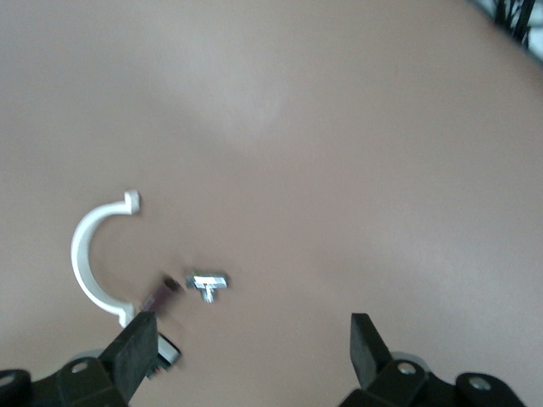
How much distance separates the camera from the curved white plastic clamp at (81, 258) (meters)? 0.495
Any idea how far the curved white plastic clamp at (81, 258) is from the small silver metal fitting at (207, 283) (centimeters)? 20.1
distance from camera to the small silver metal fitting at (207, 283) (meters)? 0.471
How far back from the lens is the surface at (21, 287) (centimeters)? 52.8
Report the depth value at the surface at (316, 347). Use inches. 18.7
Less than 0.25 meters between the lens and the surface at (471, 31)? No.
